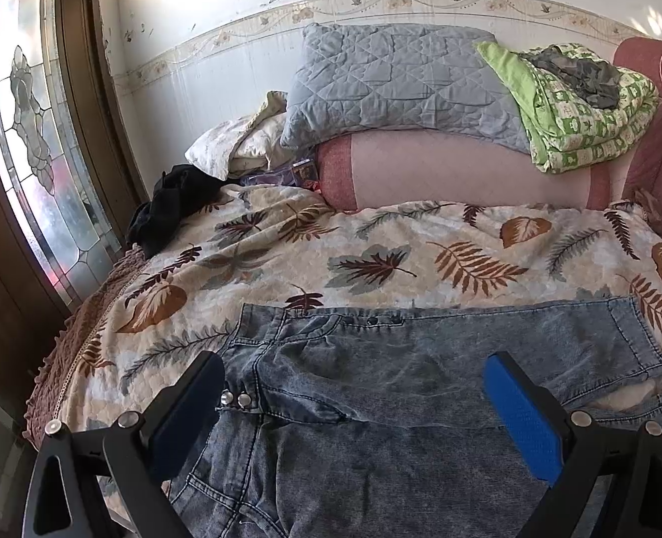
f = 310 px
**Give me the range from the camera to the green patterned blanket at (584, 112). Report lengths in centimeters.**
Around 41.5cm.

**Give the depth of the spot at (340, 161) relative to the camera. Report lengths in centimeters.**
Around 71.3cm.

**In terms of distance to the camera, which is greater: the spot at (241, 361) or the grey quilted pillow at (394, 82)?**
The grey quilted pillow at (394, 82).

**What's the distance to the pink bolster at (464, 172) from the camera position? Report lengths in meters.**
Around 0.639m.

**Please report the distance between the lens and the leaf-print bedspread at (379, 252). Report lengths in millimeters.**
Around 562mm.

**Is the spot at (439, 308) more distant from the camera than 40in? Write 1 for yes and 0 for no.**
0

